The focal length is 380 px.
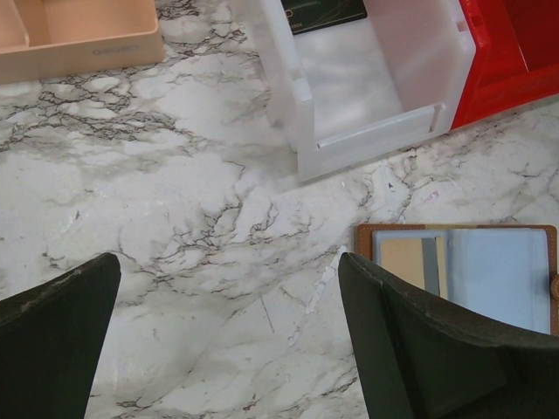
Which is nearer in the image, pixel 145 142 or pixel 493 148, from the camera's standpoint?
pixel 145 142

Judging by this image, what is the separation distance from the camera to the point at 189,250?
276 millimetres

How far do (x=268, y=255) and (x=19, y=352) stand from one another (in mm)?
216

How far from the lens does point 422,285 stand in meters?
0.30

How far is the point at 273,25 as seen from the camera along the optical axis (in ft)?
0.72

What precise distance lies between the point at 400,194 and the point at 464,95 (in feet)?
0.27

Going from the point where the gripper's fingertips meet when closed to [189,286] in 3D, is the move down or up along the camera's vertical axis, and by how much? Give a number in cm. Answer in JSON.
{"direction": "down", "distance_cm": 3.6}

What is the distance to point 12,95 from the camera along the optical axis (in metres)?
0.26

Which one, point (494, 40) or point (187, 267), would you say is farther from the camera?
point (494, 40)

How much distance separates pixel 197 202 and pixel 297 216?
77mm

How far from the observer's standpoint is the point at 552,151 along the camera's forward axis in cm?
34.2

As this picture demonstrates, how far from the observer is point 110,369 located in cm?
25.9

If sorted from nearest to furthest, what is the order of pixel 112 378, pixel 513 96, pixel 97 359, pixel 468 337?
pixel 468 337
pixel 97 359
pixel 112 378
pixel 513 96

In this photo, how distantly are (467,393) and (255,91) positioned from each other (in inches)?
10.39

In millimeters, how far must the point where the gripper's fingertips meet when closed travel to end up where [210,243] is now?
136

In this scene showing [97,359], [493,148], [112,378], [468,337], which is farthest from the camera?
[493,148]

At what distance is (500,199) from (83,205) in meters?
0.33

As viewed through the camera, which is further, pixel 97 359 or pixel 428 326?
pixel 97 359

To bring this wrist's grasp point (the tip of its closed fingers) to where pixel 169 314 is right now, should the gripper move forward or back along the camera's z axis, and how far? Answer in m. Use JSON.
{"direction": "forward", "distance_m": 0.122}

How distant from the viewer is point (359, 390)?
0.962 ft

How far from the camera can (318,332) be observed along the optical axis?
0.953 feet

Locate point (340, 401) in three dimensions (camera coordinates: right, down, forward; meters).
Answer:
(0.046, 0.147, 0.289)

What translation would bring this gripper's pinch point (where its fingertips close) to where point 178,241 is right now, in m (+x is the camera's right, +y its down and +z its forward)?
(-0.056, 0.003, 0.128)

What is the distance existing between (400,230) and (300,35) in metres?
0.17

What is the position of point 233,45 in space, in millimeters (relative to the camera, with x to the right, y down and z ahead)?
(-36, -128, 295)

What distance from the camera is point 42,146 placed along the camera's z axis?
0.859 feet

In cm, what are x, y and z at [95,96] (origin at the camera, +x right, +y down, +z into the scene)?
(-13.7, -8.4, 27.2)
